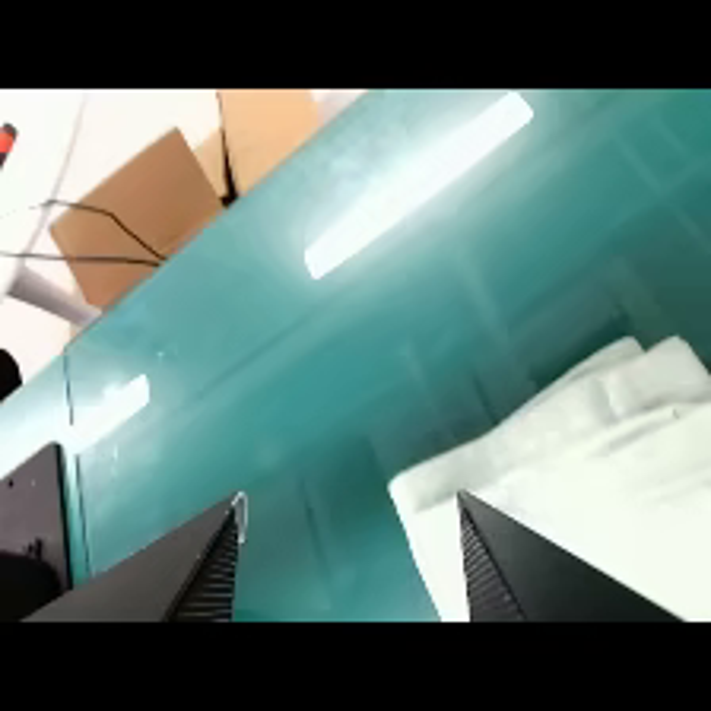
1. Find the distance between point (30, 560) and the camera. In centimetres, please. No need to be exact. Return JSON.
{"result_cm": 55}
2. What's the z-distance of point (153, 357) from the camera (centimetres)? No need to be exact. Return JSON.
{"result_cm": 58}
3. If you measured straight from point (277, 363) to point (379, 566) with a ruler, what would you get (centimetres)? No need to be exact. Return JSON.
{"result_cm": 16}
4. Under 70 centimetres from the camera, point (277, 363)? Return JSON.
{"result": true}
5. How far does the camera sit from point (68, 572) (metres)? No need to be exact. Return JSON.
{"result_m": 0.55}
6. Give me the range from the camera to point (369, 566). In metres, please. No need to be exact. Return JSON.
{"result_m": 0.39}
